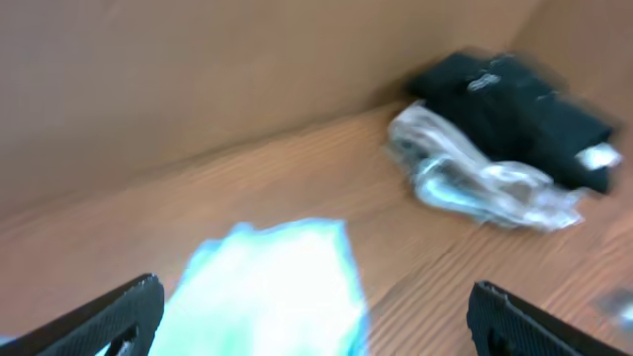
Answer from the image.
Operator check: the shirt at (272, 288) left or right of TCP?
Left.

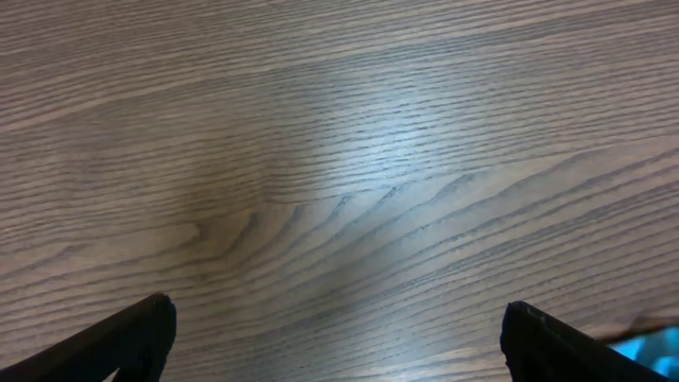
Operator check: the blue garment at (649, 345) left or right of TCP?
Right.

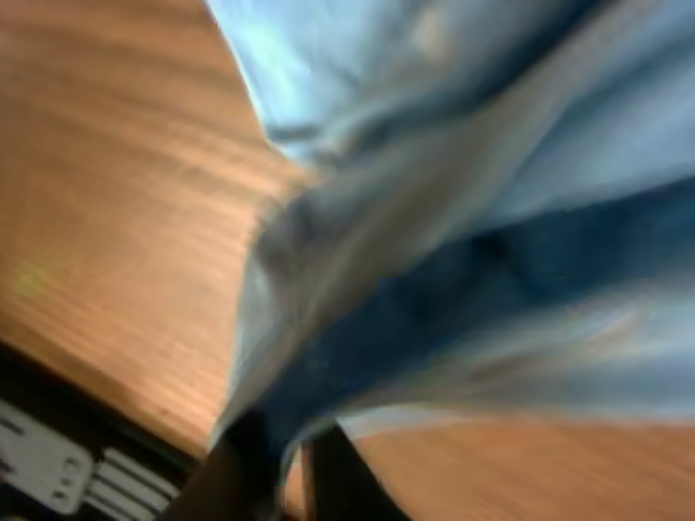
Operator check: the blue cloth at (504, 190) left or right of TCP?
Right.

